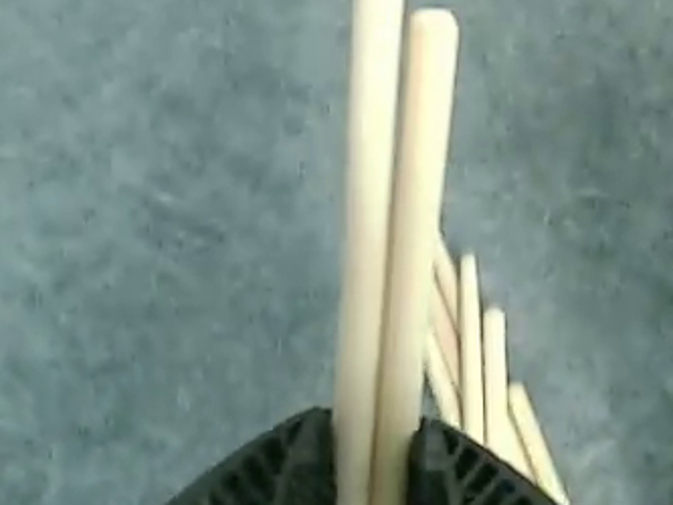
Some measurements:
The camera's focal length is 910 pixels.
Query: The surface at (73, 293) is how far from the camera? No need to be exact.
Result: 26 cm
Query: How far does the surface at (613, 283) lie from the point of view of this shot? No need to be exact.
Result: 26 cm
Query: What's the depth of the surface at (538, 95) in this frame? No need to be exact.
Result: 28 cm
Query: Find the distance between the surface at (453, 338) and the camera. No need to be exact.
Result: 25 cm
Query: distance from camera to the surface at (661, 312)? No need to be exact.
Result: 25 cm
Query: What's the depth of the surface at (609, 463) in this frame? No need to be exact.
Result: 23 cm
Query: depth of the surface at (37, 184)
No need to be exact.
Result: 27 cm
